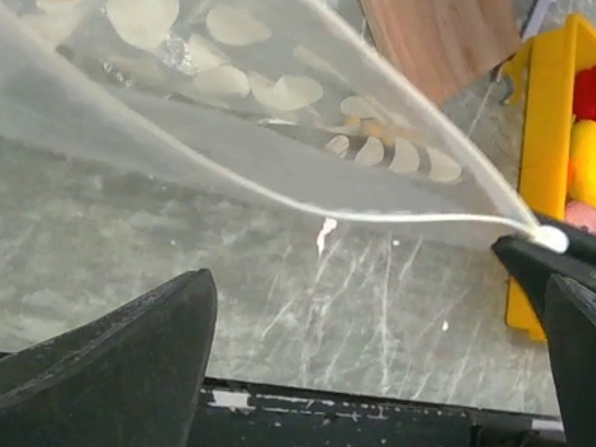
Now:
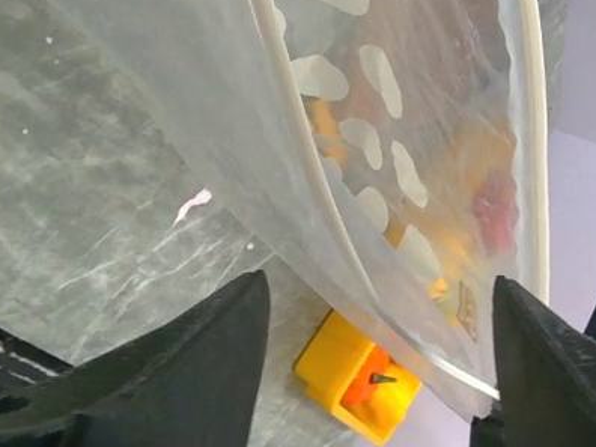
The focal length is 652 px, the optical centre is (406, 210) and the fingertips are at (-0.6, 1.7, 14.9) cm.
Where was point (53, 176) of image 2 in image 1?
[209, 262]
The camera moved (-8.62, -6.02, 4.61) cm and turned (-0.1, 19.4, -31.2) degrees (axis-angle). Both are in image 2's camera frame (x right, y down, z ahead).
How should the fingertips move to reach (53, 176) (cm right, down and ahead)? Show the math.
Same point in image 1: (209, 262)
Lens distortion: small
Without the rotation = (209, 262) rotated by (0.1, -19.4, 31.2) degrees = (-57, 74)
Disparity in x = -57 - 53 = -110 px
Pixels from centre = -57 - 406 = -463 px
Depth = (focal length * move right - pixels from centre * move ahead) / disparity = (652 * (-8.62) - (-463) * 4.61) / (-110) = (-5620.24 - (-2134.43)) / (-110) = -3485.81 / (-110) = 31.7 cm
Right of the camera = (x - centre x) * depth / focal length = (53 - 406) * 31.7 / 652 = -17.2 cm
Down from the camera = (y - centre y) * depth / focal length = (176 - 210) * 31.7 / 652 = -1.7 cm
From the fingertips = (right, down, depth) - fingertips = (-17.2, -1.7, 31.7) - (-0.6, 1.7, 14.9) = (-16.6, -3.4, 16.8) cm
Between the fingers? no
